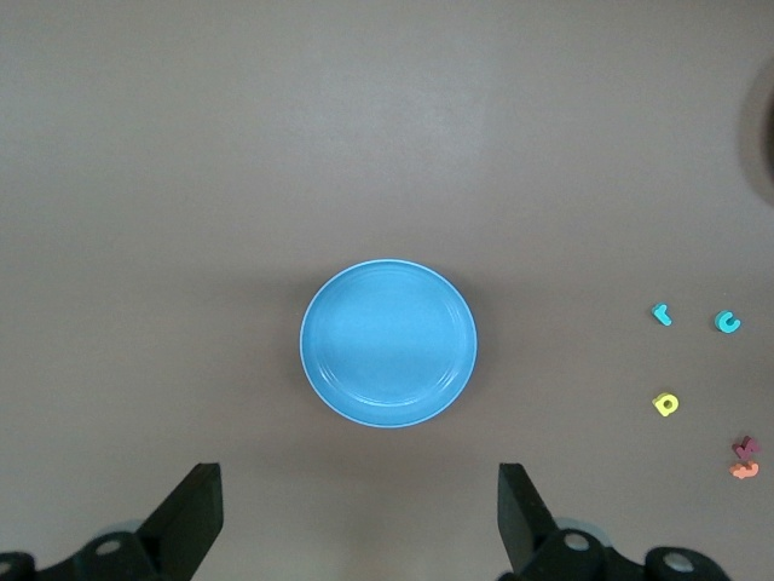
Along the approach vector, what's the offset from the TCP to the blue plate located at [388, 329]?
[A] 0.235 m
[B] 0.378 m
[B] 0.378 m
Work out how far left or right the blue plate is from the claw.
Right by 0.007 m.
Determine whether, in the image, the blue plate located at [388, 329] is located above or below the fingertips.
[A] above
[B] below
[A] above
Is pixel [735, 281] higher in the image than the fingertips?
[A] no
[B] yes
[B] yes
